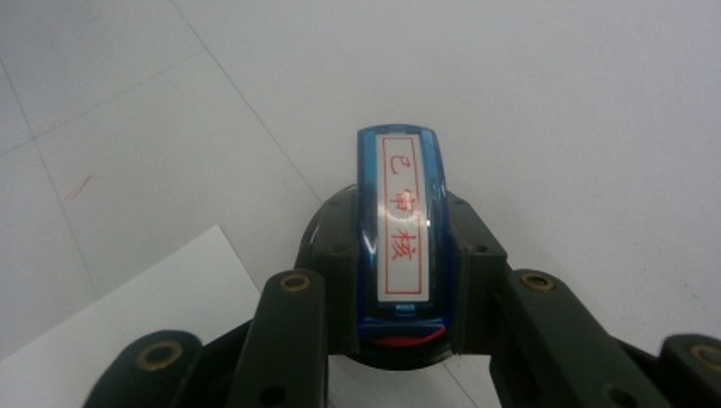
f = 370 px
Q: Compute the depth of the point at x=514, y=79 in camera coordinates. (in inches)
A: Around 6.9 in.
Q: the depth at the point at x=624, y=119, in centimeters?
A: Close to 16.4 cm.
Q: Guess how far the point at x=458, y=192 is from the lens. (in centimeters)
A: Estimated at 15.3 cm.
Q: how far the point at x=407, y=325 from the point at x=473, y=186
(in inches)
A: Approximately 3.4 in.
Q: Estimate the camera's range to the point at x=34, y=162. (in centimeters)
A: 16.9 cm or so.
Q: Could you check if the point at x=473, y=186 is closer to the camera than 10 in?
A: Yes
